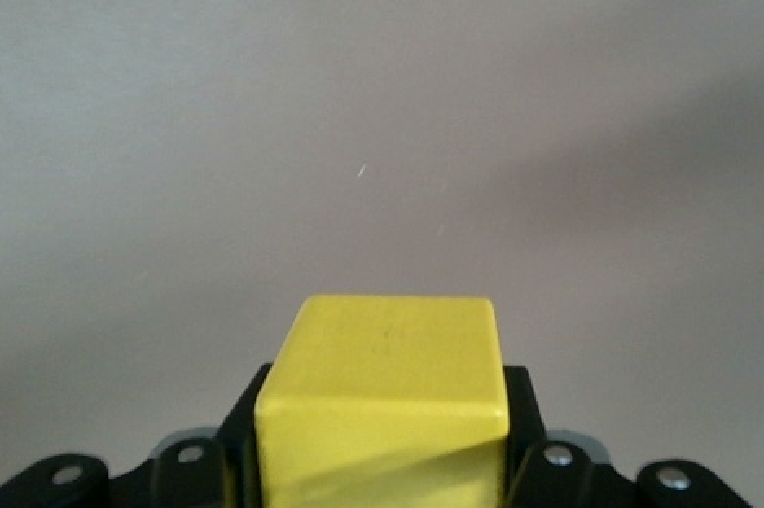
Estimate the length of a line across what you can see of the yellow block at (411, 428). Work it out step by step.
Real span ~ 4.9 cm
Endpoints: (256, 428), (507, 428)
Apparent span = 507 - 256 = 251 px
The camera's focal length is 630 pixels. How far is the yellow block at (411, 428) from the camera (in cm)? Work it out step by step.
Depth = focal length * real span / apparent span = 630 * 4.9 / 251 = 12.3 cm
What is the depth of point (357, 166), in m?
0.42
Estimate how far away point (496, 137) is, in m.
0.42
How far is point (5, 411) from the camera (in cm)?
45.9
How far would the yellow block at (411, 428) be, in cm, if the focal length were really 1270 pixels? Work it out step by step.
Depth = focal length * real span / apparent span = 1270 * 4.9 / 251 = 24.8 cm
